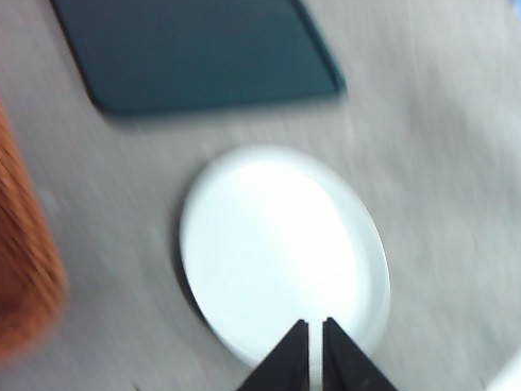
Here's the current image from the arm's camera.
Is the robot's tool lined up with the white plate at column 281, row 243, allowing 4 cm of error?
No
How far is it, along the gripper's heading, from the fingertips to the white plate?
Approximately 25.7 cm
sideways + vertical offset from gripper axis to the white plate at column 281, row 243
Left by 3.0 cm, then down by 8.7 cm
